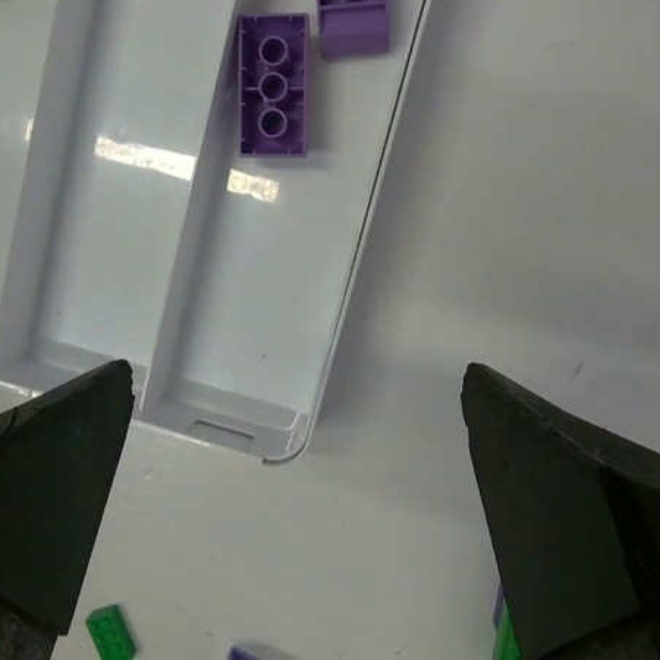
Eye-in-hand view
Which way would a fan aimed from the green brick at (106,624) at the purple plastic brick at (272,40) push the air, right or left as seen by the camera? Right
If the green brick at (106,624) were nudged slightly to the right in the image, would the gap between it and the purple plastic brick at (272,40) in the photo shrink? Yes
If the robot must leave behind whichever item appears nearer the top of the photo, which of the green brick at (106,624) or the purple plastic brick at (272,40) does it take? The green brick
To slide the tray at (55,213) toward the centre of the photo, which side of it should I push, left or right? Left
